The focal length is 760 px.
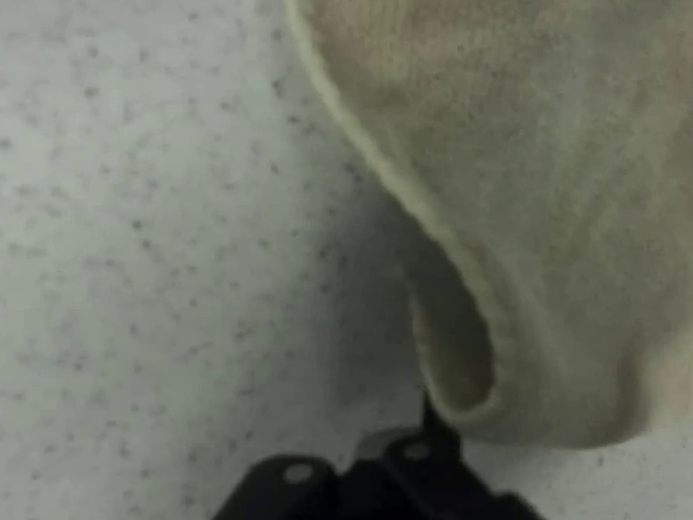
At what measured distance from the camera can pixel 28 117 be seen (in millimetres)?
121

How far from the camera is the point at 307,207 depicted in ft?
0.474

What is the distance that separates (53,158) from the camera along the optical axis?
0.124 m

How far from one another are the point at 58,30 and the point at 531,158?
0.092 metres

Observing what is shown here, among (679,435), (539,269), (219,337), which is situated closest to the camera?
(219,337)

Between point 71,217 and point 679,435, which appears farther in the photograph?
point 679,435

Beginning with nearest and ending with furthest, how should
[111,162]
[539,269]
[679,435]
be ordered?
[111,162] → [539,269] → [679,435]

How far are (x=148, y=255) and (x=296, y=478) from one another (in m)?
0.048

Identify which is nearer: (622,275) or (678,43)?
(678,43)

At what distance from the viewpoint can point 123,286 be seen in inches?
5.37

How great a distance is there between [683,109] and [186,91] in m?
0.115

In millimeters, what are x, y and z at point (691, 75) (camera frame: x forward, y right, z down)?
(170, 81, -43)

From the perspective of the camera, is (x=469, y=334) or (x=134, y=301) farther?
(x=469, y=334)

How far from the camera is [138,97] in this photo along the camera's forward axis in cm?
12.5

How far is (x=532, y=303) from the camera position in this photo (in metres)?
0.169

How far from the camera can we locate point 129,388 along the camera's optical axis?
0.145m

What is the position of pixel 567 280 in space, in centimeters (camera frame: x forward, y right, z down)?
(17.9, 5.4, 0.5)

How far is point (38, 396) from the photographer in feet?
0.454

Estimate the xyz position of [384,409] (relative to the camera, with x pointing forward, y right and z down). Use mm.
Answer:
(173, 9, 35)

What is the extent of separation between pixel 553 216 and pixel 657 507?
0.447 ft

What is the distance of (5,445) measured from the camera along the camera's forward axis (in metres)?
0.140

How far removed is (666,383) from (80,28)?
17.7 centimetres
